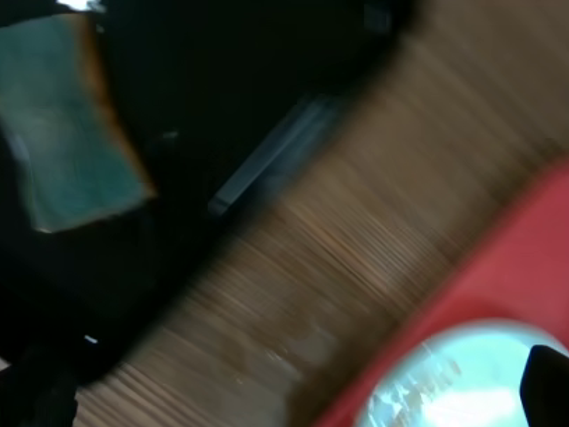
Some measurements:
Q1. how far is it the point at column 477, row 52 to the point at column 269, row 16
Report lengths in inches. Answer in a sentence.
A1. I get 5.1 inches.

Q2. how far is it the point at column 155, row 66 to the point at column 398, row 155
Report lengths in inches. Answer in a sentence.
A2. I get 5.8 inches.

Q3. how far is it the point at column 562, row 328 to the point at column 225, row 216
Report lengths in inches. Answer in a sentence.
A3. I get 9.9 inches.

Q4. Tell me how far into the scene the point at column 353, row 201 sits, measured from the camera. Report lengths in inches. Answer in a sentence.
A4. That's 10.7 inches.

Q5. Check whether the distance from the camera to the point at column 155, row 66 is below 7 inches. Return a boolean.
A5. false

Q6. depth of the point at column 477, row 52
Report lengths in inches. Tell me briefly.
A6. Estimated at 10.8 inches.

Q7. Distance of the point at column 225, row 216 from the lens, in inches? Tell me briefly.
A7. About 10.1 inches.

